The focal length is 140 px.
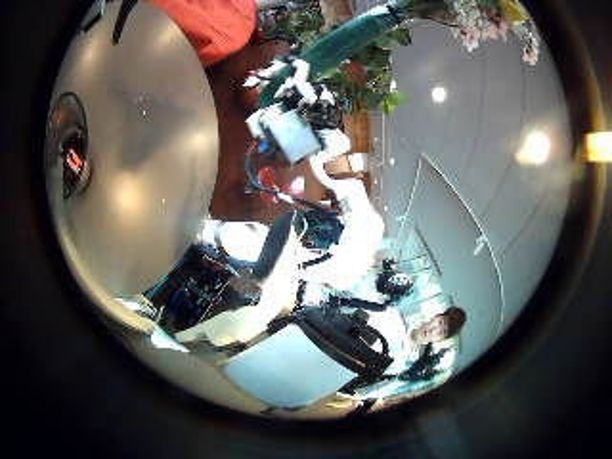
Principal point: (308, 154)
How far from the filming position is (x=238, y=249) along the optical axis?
0.342m

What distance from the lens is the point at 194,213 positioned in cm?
39.3

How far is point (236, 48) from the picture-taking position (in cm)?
123.4

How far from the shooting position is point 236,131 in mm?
1810

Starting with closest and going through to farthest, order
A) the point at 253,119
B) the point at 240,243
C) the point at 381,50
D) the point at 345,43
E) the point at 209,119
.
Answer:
the point at 345,43 → the point at 253,119 → the point at 240,243 → the point at 209,119 → the point at 381,50

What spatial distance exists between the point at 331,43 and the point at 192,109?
0.551 m

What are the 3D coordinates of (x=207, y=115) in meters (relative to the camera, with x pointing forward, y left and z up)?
(0.518, 0.422, 0.166)

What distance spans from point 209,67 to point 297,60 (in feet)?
6.233

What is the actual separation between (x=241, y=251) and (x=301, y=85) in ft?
1.425

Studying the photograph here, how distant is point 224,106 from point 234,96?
0.289 m

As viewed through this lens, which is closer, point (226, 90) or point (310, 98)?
point (310, 98)

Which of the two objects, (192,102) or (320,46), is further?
(192,102)

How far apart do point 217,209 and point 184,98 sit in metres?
1.282

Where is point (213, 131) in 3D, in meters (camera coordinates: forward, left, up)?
(0.546, 0.406, 0.104)

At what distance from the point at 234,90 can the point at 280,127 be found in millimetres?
2139

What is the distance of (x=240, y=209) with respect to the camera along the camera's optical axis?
64.75 inches

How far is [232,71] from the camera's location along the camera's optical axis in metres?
1.784

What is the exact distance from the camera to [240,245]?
35.2 centimetres

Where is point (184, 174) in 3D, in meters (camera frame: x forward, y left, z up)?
(0.386, 0.413, -0.066)

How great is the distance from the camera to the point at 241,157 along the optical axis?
6.113 feet

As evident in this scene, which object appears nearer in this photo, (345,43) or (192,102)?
(345,43)

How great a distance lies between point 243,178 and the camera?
1.836 meters

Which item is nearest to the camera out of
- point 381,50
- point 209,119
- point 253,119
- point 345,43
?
point 345,43
